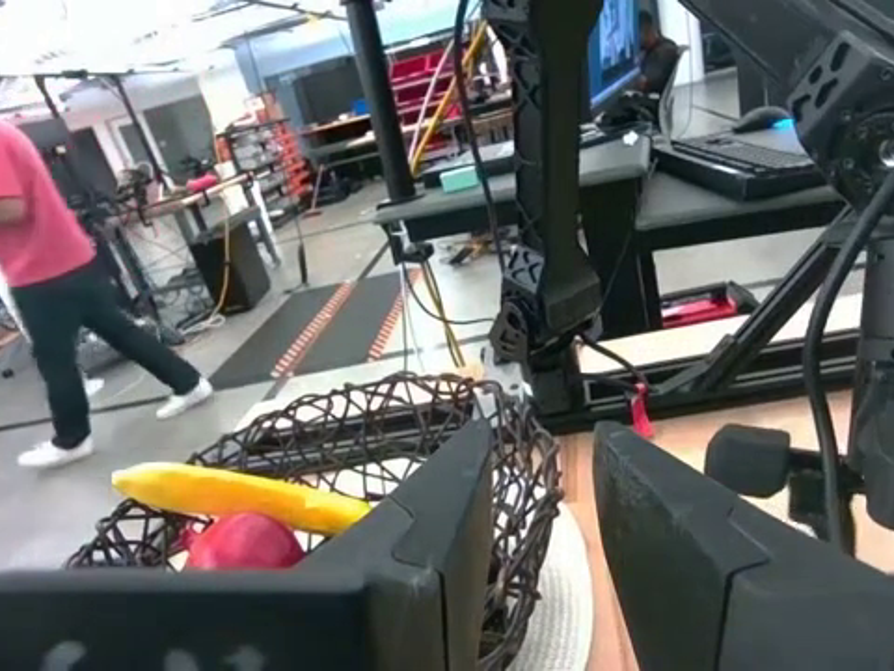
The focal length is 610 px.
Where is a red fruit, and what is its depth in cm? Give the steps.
Location: (250, 543)
Opposite edges: (189, 541), (297, 541)
Apparent size = 297 − 189 = 108 px
Real size ≈ 7.2 cm
Distance = focal length × real size / apparent size = 610 × 7.2 / 108 = 40.7 cm
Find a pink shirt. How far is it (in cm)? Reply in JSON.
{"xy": [43, 248], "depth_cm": 236.4}
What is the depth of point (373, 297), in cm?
372.6
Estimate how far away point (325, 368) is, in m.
2.962
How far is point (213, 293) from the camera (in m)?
4.005
